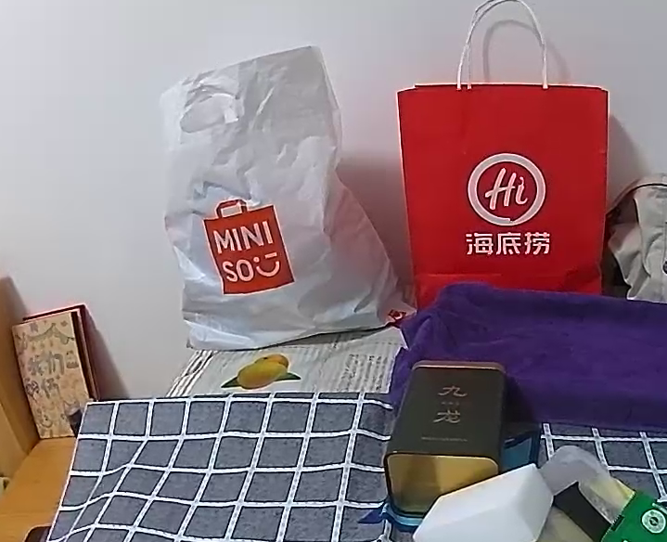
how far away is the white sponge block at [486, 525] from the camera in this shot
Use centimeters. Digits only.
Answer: 30.3
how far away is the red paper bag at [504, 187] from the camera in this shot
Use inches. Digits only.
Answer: 24.3
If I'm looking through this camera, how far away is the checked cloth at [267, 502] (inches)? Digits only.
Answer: 16.6
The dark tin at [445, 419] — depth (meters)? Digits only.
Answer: 0.388
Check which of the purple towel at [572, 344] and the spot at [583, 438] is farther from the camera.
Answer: purple towel at [572, 344]
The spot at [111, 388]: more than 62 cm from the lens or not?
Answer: Yes.
